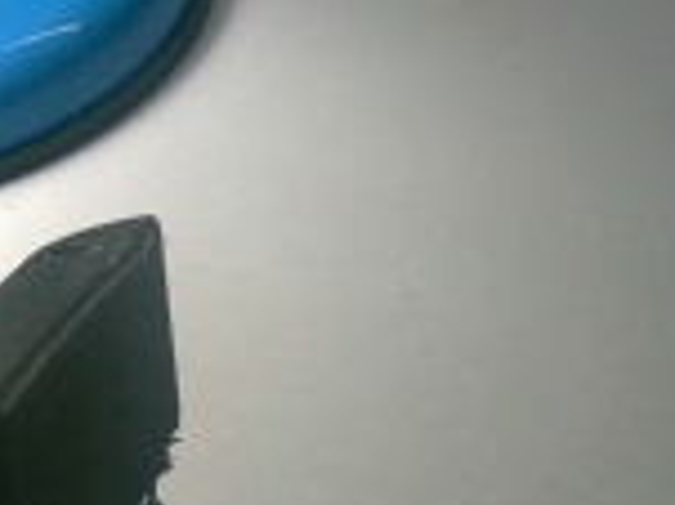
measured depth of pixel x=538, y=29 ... 24.2 cm.
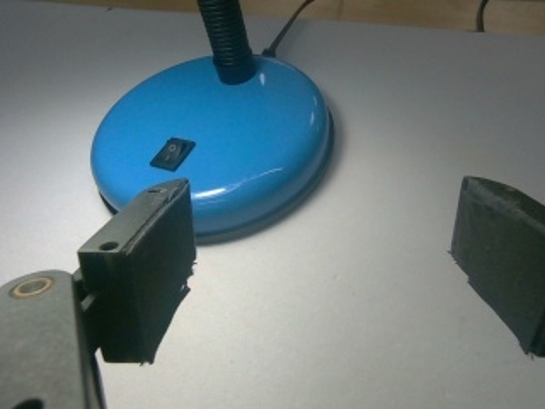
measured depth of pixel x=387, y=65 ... 26.0 cm.
